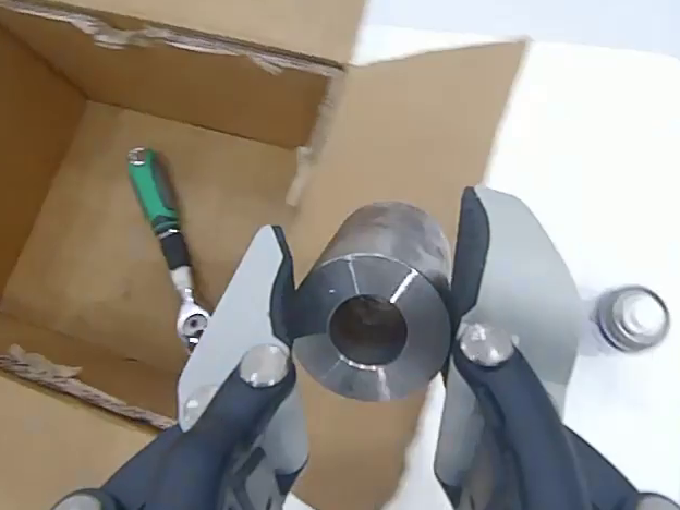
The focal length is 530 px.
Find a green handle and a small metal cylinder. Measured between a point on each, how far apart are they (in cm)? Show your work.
Green handle: pixel (155, 194), depth ≈ 47.0 cm
Small metal cylinder: pixel (633, 319), depth ≈ 33.3 cm
Offset across the image ≈ 37.1 cm
Depth offset = 47.0 − 33.3 = 13.7 cm
Straight-line distance = √(offset across the image² + depth offset²) = √(37.1² + 13.7²) = 39.5 cm
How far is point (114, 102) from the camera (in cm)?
52.3
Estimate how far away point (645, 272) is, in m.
0.436
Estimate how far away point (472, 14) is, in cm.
122.9
